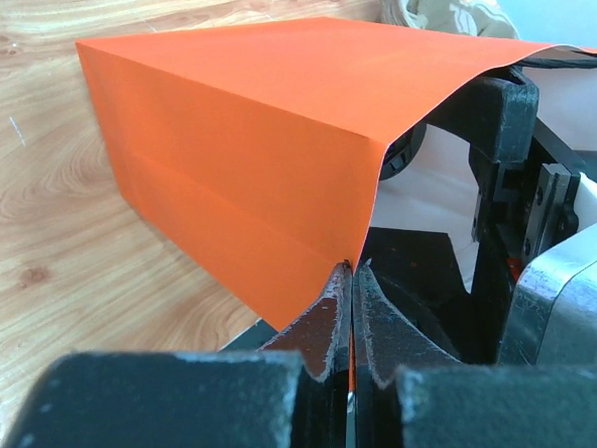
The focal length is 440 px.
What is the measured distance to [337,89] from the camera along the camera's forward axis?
154mm

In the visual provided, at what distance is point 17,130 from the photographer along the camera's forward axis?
0.333 meters

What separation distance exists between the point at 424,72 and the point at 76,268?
27.3 cm

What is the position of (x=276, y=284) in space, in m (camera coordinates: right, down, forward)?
(-0.009, 0.026, 0.190)

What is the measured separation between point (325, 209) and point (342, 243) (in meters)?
0.013

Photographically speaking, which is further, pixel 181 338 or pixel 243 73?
pixel 181 338

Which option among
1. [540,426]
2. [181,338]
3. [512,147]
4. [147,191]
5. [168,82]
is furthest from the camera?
[181,338]

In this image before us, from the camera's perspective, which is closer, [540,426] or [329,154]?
[540,426]

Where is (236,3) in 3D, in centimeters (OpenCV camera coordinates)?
(-6.1, -22.3, 45.0)

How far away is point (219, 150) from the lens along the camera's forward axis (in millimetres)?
187

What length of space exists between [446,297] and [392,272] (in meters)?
0.029

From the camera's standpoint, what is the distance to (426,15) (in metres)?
0.527

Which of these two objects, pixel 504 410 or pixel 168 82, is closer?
pixel 504 410

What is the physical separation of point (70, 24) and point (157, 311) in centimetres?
23.9

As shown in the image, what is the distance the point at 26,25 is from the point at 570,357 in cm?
41.6

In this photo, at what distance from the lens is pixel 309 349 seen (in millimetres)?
79

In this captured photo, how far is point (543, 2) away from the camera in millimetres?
682

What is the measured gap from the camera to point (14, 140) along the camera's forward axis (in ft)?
1.083

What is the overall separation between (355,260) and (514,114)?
0.065 m

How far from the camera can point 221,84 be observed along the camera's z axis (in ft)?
0.570

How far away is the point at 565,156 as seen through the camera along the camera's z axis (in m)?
0.139

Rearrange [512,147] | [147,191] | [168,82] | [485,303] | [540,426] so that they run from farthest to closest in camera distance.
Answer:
[147,191] → [168,82] → [485,303] → [512,147] → [540,426]

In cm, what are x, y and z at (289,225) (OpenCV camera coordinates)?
(-0.3, 0.1, 16.4)
